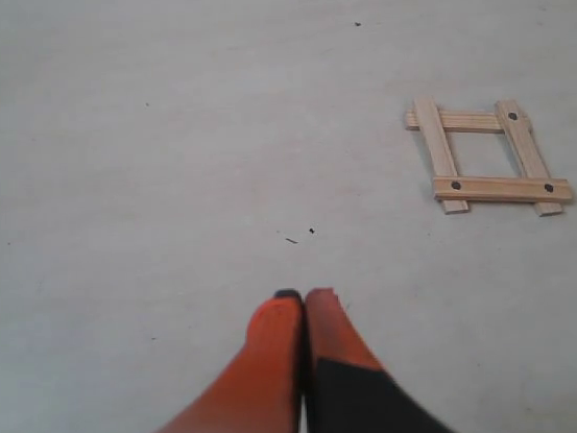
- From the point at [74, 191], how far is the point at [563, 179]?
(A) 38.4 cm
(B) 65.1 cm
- A
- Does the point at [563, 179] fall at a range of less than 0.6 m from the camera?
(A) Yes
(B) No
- A
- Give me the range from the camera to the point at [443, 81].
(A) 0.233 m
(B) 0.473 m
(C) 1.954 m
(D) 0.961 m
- B
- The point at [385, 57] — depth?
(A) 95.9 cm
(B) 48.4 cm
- B
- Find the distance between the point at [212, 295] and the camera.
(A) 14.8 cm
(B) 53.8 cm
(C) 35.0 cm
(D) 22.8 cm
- C
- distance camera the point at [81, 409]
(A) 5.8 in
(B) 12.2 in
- B
